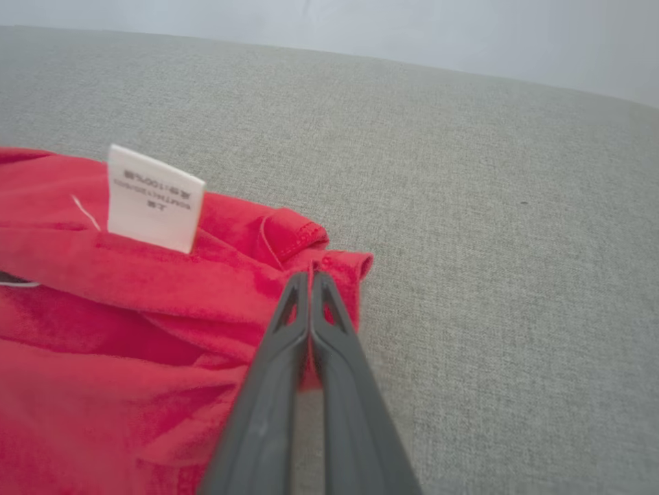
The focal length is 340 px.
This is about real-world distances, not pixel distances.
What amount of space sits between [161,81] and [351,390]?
0.897 feet

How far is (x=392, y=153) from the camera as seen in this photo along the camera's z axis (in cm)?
20.7

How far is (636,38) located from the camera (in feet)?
1.24

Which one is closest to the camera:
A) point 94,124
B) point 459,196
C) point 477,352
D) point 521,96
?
point 477,352

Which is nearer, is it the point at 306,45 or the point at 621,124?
the point at 621,124

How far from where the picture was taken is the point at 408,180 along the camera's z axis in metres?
0.19

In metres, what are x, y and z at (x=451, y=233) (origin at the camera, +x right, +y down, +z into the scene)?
(0.060, -0.007, 0.169)

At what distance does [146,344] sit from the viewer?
0.13 meters

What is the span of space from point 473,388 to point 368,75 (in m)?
0.24

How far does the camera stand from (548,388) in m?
0.13

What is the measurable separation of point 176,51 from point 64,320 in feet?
0.84

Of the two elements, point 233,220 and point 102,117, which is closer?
point 233,220

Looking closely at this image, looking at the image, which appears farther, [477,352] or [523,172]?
[523,172]

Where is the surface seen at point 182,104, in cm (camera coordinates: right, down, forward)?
(-10.2, -9.9, 23.0)

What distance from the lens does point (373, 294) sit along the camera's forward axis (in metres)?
0.15

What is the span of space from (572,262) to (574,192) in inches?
2.23

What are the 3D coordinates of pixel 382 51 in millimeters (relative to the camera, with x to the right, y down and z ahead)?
(72, -268, 460)

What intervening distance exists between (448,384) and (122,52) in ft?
1.16

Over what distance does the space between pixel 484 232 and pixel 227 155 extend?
147 mm

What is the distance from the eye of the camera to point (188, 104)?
0.756 ft

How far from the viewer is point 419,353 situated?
0.13 metres

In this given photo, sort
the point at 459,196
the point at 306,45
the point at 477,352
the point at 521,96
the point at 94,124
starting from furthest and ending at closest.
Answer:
the point at 306,45, the point at 521,96, the point at 94,124, the point at 459,196, the point at 477,352

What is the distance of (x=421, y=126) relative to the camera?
0.751ft
